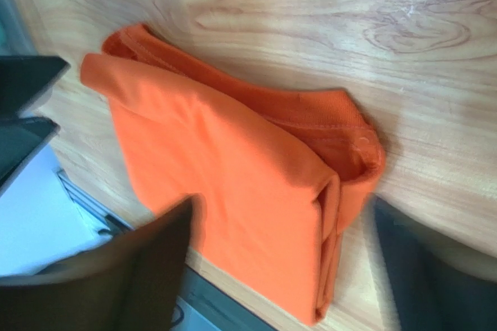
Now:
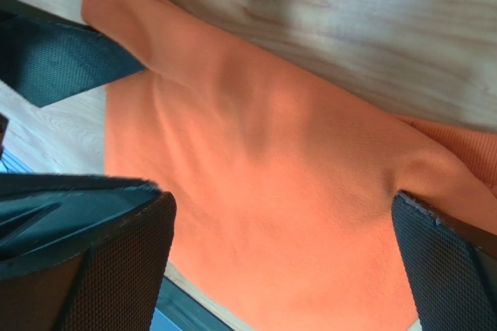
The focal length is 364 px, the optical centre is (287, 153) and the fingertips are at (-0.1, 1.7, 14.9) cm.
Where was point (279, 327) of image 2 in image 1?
[256, 276]
